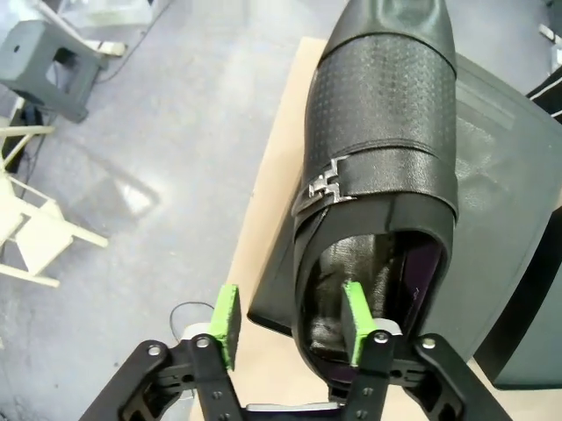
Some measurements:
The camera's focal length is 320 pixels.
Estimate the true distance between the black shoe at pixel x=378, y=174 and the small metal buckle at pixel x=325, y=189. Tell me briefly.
2.7cm or so.
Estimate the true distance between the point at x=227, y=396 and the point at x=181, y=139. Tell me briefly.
124.3cm or so.
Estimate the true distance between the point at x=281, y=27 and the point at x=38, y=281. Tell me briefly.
156.0cm or so.
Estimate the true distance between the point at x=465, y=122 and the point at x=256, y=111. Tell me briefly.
108.0cm or so.
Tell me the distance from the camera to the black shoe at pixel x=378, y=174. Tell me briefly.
The depth is 13.1cm.
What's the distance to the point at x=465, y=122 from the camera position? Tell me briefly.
19.4cm or so.
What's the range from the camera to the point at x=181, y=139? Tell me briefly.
It's roughly 120.9cm from the lens.
